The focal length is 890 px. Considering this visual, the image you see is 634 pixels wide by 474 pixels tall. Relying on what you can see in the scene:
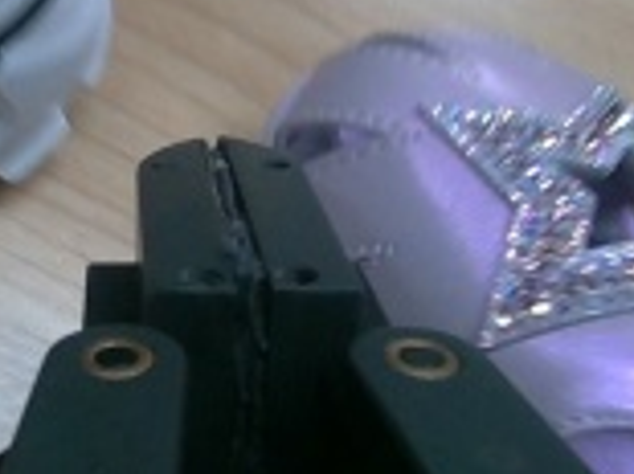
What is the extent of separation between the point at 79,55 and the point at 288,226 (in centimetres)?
6.6

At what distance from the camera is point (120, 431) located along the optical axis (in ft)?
0.202

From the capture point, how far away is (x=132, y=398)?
6.5cm

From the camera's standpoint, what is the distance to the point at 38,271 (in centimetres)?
13.6

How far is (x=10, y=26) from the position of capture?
118 millimetres

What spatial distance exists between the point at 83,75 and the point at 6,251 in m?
0.031

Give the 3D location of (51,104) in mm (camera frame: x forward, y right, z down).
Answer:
(134, -42, -21)

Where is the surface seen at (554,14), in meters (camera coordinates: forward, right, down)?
(0.201, 0.050, -0.048)

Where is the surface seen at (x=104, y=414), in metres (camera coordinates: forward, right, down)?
(0.063, -0.015, 0.013)

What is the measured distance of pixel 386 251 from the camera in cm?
9.6

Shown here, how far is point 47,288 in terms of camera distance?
5.33 inches

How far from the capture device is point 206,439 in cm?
7.9

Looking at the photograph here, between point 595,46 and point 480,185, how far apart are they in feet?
0.388

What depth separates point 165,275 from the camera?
0.078 m

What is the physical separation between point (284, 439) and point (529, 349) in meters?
0.027

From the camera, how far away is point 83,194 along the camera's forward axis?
145 mm
